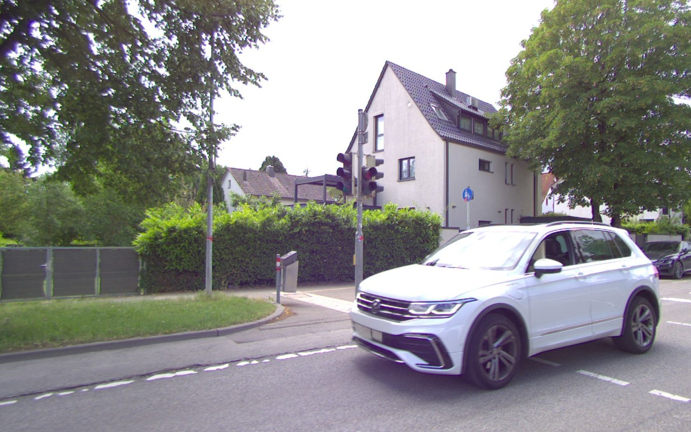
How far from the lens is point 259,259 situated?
1372 centimetres

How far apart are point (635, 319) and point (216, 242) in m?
11.4

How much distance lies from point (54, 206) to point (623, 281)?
96.4ft

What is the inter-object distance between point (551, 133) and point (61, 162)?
1970 centimetres

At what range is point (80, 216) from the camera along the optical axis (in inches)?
1045

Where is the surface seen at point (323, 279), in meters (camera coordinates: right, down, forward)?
(-0.79, 2.13, 13.95)

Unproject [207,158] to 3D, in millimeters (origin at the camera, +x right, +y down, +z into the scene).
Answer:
(-3116, -1235, 9040)

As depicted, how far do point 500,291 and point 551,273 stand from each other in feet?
2.36

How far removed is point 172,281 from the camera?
529 inches

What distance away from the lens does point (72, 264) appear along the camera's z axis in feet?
40.1

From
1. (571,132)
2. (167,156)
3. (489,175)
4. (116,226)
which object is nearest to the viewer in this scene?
(167,156)

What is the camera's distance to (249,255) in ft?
45.0

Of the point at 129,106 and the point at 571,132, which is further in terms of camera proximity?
the point at 571,132

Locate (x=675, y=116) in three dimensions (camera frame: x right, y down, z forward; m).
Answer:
(14.30, -4.14, 17.87)

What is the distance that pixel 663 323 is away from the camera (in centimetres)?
567

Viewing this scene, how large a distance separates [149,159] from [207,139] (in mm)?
1265

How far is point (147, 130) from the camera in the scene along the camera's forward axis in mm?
8506

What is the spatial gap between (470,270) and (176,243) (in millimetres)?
10818

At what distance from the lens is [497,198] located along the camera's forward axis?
970 inches

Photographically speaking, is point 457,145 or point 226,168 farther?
point 226,168

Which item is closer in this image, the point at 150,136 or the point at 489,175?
the point at 150,136

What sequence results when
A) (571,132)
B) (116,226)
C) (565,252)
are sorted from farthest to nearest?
(116,226) > (571,132) > (565,252)

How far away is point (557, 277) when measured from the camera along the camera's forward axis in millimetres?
4549
